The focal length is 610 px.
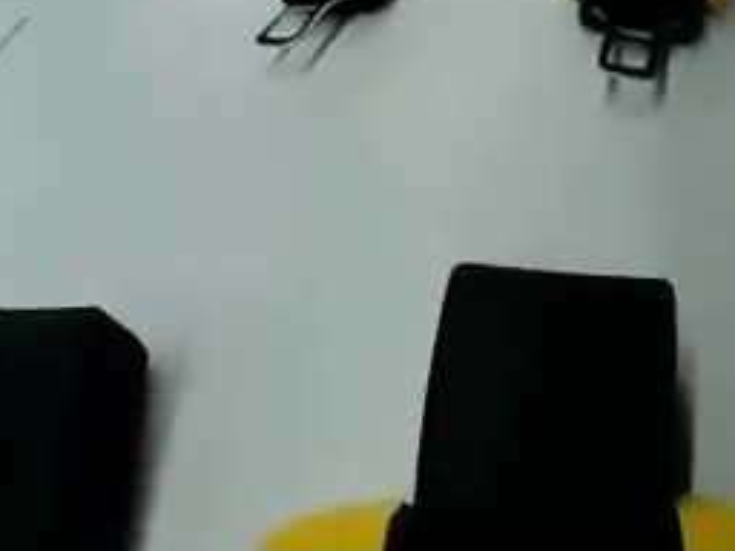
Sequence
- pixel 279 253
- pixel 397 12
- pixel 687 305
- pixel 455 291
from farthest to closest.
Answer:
pixel 397 12, pixel 279 253, pixel 687 305, pixel 455 291

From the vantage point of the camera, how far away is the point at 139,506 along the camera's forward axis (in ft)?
0.473

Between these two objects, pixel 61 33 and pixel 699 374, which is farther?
pixel 61 33

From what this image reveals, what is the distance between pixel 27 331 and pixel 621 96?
0.199 meters

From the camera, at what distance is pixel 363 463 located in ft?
0.454

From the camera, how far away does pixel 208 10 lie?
0.286 metres

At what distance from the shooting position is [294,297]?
170mm

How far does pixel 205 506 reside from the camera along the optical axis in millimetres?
141

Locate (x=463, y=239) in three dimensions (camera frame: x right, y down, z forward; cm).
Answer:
(2.7, -1.0, 16.8)

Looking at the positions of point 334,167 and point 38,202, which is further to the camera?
point 38,202

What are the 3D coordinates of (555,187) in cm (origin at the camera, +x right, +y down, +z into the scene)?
(5.5, -2.6, 17.2)

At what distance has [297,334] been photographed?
0.535ft

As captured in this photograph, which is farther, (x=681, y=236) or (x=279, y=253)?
(x=279, y=253)

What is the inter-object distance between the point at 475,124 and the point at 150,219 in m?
0.116

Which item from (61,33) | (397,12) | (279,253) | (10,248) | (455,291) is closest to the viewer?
(455,291)

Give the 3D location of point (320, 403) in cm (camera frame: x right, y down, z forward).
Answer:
(-1.3, 3.2, 15.0)

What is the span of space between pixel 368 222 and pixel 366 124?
0.144ft

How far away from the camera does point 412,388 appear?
0.146 metres

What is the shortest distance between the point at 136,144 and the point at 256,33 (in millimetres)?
77

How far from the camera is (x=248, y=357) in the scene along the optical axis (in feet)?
0.533

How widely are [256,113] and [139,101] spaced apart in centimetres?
6.7

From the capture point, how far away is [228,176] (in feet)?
0.673

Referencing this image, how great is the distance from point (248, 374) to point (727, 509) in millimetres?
118
